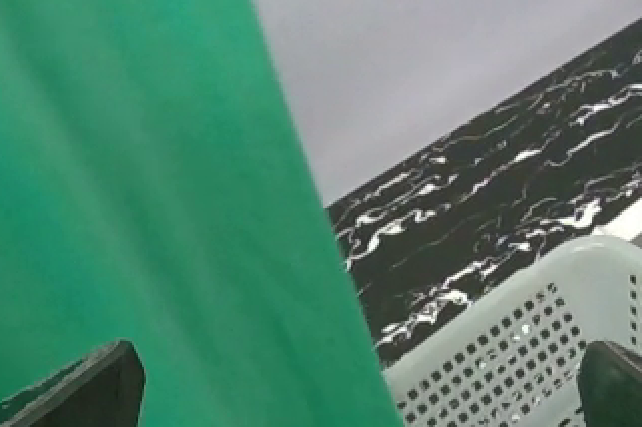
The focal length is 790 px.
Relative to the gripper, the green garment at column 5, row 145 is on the left.
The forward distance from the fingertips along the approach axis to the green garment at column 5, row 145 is 3.0 inches.
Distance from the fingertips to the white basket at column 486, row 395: 17.0 inches.
